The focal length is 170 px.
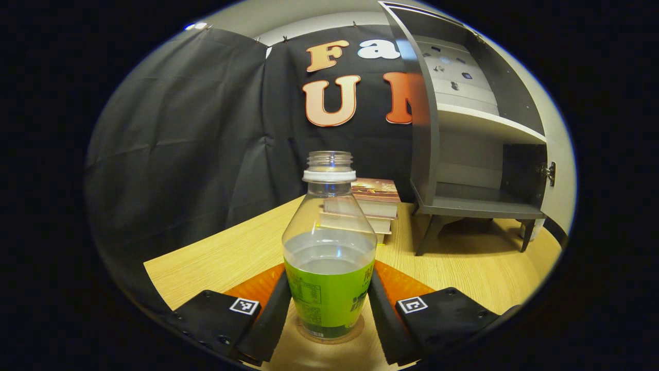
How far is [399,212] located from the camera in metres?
0.57

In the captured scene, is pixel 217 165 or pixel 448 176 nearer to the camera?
pixel 448 176

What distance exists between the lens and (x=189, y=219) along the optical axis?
550 millimetres

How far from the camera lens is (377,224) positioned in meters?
0.38

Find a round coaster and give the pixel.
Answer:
[355, 332]

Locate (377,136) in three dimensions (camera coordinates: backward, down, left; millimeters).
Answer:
(-683, -249, -218)

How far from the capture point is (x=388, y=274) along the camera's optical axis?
10.6cm

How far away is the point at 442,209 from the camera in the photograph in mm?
243

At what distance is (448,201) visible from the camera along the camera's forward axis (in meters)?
0.28

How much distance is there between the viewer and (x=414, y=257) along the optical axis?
0.30 m

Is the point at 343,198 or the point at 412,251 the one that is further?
the point at 412,251

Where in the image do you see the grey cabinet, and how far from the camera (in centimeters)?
(463, 206), 24.1 centimeters

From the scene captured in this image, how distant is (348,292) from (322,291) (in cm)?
1.8

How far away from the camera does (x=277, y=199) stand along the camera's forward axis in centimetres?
98.7

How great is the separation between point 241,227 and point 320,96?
0.77 meters

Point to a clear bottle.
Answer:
[329,257]

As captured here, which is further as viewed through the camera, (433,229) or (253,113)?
(253,113)

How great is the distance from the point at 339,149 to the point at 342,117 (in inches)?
7.00

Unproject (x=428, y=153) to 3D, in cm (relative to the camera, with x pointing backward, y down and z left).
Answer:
(-24.8, -6.4, -17.5)
